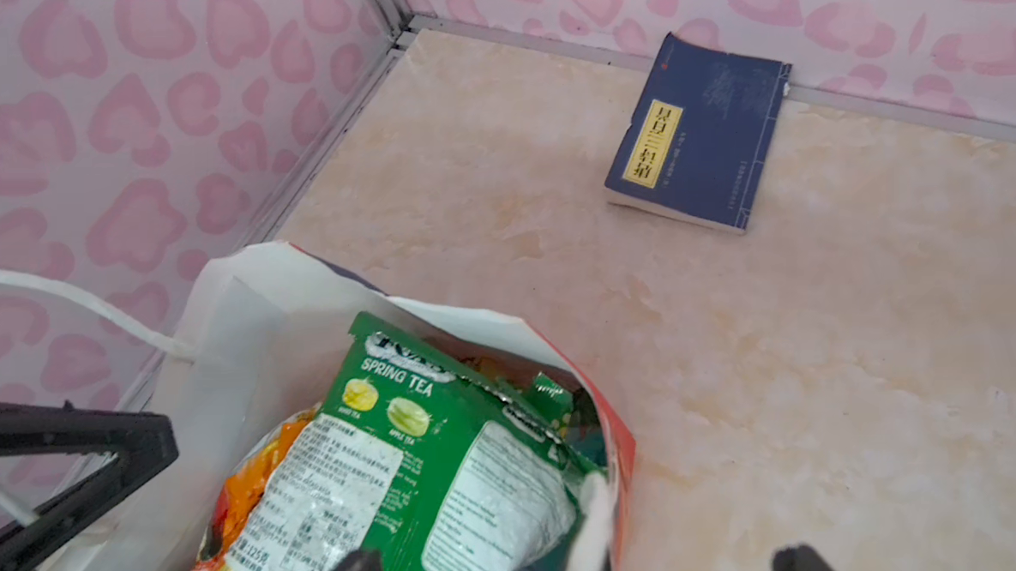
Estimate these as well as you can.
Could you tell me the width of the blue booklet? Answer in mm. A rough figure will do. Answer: Approximately 126 millimeters.
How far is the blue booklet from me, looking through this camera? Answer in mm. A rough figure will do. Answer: Roughly 532 millimeters from the viewpoint.
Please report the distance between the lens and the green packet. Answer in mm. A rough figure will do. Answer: The green packet sits about 226 millimeters away.
